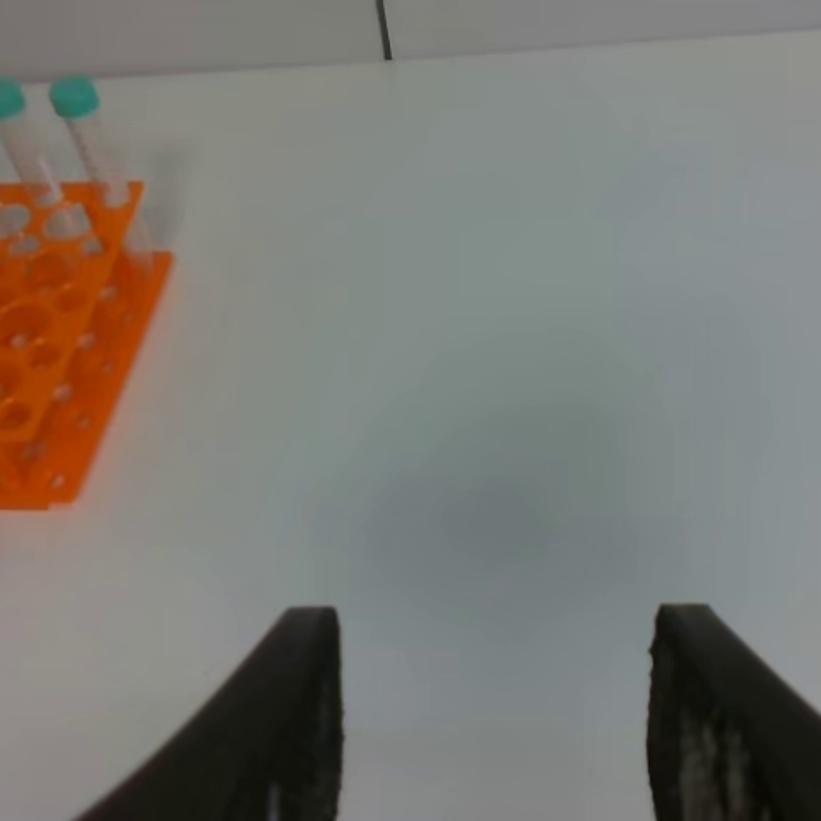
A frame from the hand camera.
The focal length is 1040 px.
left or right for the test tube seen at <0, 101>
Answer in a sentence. To grasp the test tube seen at <0, 101>, the jaws have to slide left.
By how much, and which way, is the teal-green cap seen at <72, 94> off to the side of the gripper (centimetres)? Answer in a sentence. The left/right gap between the gripper fingers and the teal-green cap seen at <72, 94> measures 16.4 cm to the left.
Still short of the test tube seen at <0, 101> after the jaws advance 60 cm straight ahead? no
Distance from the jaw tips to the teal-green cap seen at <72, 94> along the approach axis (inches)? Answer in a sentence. The remaining forward travel before the fingers are even with the teal-green cap seen at <72, 94> is 15.5 in.
